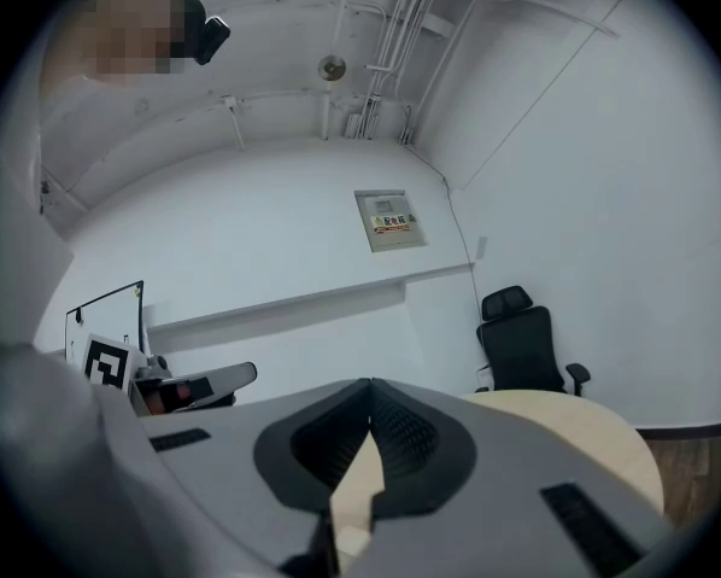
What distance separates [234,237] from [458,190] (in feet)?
5.902

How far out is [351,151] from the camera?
1.487m

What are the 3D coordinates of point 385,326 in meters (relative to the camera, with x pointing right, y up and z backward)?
(0.167, -0.254, -1.208)

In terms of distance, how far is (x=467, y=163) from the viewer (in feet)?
3.912

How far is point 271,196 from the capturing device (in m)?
1.188

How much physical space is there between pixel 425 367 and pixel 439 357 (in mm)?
123

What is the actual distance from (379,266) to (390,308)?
1.014 ft

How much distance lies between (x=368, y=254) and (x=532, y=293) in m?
1.142

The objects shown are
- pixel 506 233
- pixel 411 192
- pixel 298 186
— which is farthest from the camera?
pixel 411 192

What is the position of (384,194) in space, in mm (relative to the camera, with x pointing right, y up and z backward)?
(192, 793, -1422)

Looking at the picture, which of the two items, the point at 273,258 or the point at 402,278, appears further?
the point at 402,278

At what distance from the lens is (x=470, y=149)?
1111 millimetres

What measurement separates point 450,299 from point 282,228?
1263 mm

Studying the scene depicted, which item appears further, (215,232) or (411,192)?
(411,192)

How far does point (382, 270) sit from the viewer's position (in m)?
1.157

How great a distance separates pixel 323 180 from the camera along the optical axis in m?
1.310

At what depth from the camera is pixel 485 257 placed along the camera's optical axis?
1.248 m

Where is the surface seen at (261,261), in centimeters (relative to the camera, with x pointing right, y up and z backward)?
(-60.9, 17.0, -103.7)

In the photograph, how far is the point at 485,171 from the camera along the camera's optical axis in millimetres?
1061

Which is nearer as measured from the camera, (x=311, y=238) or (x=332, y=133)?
(x=311, y=238)

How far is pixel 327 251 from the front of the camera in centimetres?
113.0

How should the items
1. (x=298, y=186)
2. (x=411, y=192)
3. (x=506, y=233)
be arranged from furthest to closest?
1. (x=411, y=192)
2. (x=298, y=186)
3. (x=506, y=233)

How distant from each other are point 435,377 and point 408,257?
0.827 m
